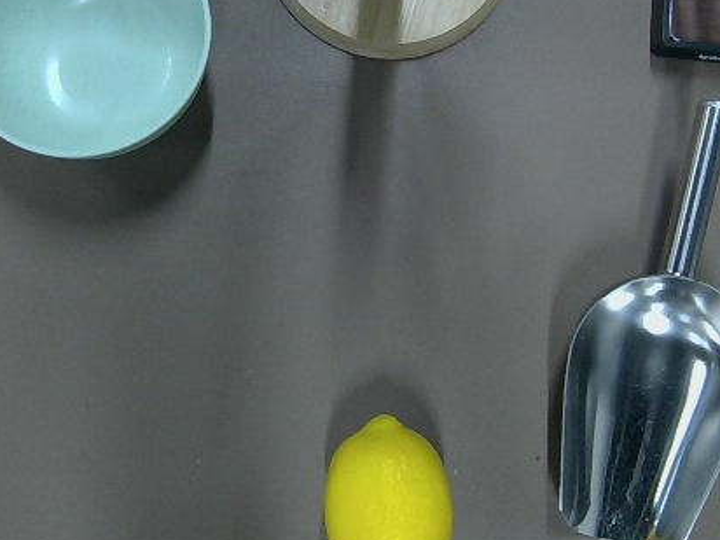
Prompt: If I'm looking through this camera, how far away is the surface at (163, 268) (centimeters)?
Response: 45.3

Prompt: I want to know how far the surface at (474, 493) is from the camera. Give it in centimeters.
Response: 44.6

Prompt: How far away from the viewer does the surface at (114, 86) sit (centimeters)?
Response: 45.9

